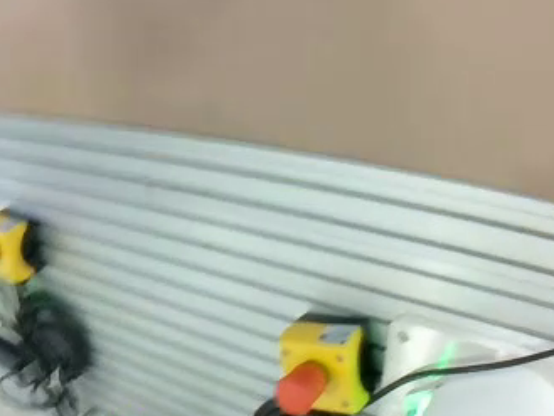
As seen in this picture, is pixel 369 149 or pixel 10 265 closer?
pixel 369 149

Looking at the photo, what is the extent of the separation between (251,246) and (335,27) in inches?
12.34

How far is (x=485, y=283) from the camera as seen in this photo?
502mm

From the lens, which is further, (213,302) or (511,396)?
(213,302)

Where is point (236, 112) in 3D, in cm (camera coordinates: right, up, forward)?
(-2.6, 6.5, 40.7)

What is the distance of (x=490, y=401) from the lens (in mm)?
470

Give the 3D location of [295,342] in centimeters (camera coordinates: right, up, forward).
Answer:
(1.8, -12.5, 56.0)

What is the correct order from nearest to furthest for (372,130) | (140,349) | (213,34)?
(372,130) → (213,34) → (140,349)

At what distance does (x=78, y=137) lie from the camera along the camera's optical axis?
69.9cm

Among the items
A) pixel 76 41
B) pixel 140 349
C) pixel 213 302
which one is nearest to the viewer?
pixel 76 41

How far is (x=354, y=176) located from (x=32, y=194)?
472mm

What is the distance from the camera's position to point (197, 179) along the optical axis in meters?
0.626

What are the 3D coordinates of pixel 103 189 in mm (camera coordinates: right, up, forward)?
(-205, 24, 707)

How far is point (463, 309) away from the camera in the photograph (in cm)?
52.1

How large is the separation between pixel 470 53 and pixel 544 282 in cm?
24.2

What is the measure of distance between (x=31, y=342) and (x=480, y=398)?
0.663 meters

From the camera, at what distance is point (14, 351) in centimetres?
91.6

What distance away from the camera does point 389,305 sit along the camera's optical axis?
0.561 metres

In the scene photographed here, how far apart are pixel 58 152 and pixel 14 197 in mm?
140

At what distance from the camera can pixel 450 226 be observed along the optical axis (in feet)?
1.650

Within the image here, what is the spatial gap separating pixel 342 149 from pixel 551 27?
14.8 centimetres

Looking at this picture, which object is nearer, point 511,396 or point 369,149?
point 369,149

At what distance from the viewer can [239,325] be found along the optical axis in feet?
2.200
